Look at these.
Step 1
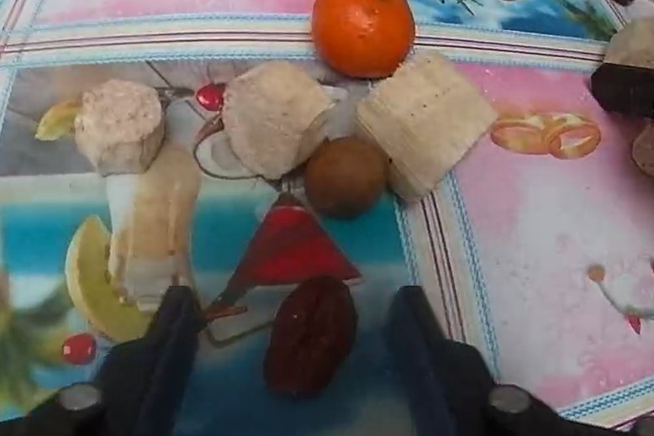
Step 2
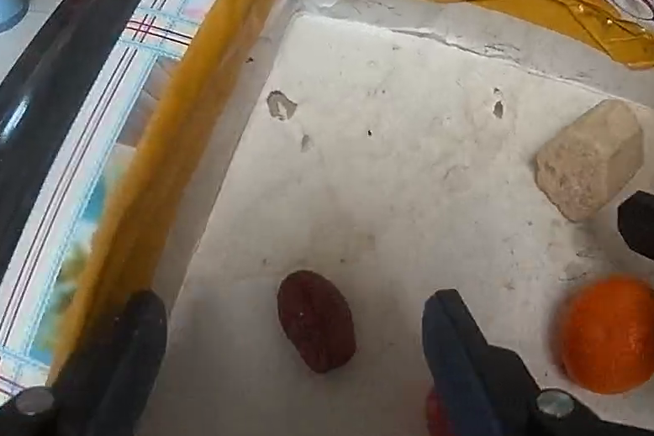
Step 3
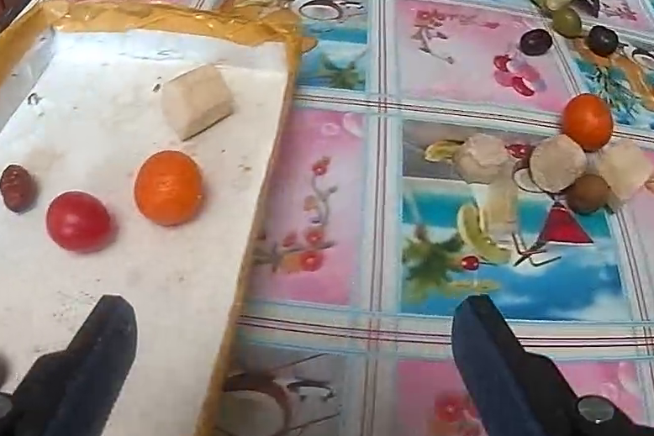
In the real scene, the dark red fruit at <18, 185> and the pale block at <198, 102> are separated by 10.9cm, point to point.
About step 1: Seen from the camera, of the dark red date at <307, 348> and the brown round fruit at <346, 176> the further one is the brown round fruit.
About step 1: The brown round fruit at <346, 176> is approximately 2.3cm in width.
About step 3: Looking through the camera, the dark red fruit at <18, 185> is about 24.8cm away.
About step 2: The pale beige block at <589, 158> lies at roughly 14.8cm from the camera.
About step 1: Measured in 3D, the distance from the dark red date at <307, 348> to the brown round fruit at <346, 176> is 4.5cm.
